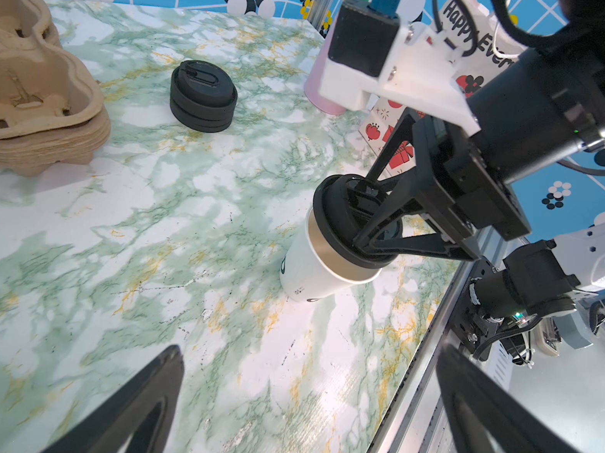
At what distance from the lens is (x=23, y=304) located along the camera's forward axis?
0.729 ft

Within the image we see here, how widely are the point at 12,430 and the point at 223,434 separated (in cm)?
14.2

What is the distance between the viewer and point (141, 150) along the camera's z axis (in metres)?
0.323

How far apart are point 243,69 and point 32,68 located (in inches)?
12.47

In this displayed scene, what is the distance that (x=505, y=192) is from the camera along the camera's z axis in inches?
5.37

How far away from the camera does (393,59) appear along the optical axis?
0.129 metres

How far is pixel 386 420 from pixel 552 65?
0.328 m

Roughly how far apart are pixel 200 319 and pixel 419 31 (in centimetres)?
28.3

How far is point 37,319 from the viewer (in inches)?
8.72

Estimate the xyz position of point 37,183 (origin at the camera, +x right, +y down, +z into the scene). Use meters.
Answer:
(-0.263, -0.041, 0.262)

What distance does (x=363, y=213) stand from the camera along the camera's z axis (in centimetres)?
21.1

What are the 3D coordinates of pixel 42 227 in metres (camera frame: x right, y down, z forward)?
(-0.242, -0.001, 0.249)

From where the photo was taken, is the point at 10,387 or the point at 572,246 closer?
the point at 10,387

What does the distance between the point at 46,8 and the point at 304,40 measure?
0.541 metres

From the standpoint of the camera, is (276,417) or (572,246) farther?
(572,246)

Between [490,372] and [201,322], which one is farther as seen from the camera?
[490,372]

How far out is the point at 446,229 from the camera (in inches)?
5.78

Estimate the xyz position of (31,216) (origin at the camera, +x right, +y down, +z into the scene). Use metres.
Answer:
(-0.253, -0.010, 0.249)

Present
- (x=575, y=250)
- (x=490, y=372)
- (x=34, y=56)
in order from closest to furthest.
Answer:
(x=34, y=56)
(x=575, y=250)
(x=490, y=372)

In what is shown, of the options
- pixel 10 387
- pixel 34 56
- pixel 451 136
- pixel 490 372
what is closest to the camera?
pixel 451 136

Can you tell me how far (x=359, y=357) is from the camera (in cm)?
31.9

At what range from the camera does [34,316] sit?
0.222 meters

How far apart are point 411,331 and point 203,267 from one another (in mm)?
286
